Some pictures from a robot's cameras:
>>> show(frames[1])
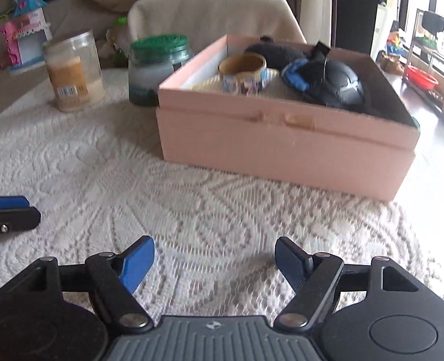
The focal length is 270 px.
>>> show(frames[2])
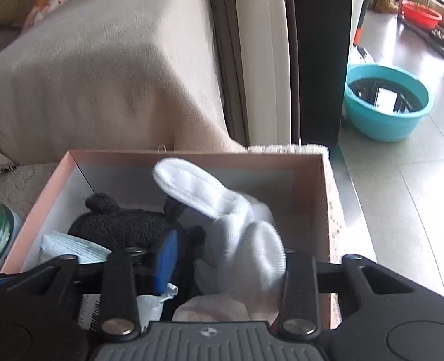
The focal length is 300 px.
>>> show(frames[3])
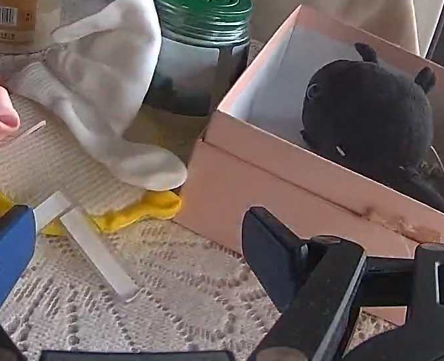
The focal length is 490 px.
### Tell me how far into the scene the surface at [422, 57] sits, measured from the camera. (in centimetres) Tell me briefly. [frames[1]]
The surface at [422, 57] sits 194.5 centimeters from the camera.

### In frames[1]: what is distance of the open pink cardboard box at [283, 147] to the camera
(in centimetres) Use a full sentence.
The estimated depth of the open pink cardboard box at [283, 147] from the camera is 18.9 centimeters.

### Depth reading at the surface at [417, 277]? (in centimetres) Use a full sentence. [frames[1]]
The image puts the surface at [417, 277] at a depth of 13.9 centimeters.

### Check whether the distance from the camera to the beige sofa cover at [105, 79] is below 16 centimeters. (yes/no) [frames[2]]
no

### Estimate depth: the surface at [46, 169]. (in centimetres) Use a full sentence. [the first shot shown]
The distance between the lens and the surface at [46, 169] is 22.9 centimeters.

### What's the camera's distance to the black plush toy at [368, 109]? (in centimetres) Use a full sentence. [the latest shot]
Measured from the camera, the black plush toy at [368, 109] is 27.6 centimeters away.

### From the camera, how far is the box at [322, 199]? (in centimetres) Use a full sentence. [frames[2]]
From the lens, the box at [322, 199] is about 17.7 centimeters away.

